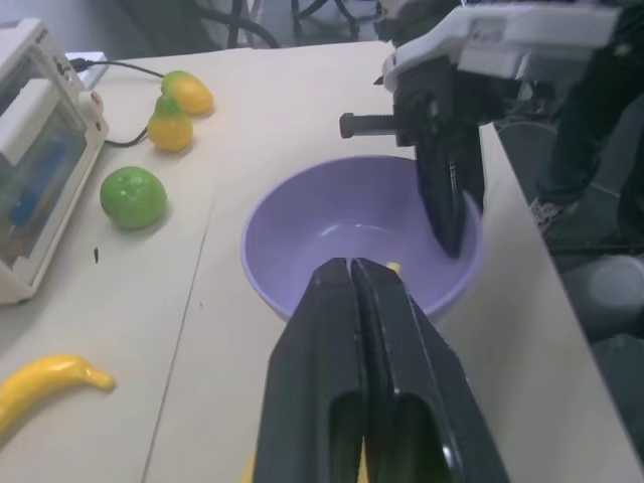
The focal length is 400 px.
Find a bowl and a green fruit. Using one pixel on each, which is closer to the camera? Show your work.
Bowl: pixel (347, 206), depth ~ 26.3 cm
Green fruit: pixel (133, 195), depth ~ 42.2 cm
Depths: 26.3 < 42.2
Answer: bowl
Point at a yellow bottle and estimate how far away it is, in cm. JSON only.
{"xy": [47, 374], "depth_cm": 31.1}
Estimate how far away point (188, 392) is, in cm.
31.8
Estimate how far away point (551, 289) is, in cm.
35.1
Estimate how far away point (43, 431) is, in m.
0.306
